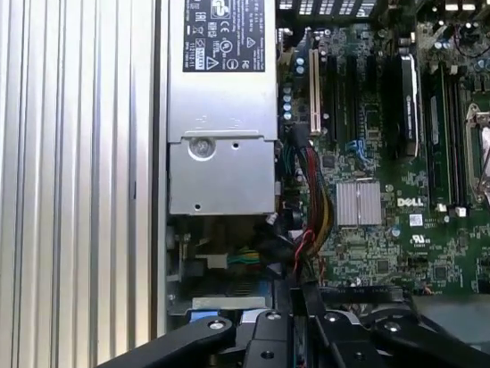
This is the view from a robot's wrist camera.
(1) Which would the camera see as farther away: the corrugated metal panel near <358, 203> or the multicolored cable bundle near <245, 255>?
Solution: The corrugated metal panel.
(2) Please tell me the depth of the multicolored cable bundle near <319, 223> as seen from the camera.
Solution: 28.7cm.
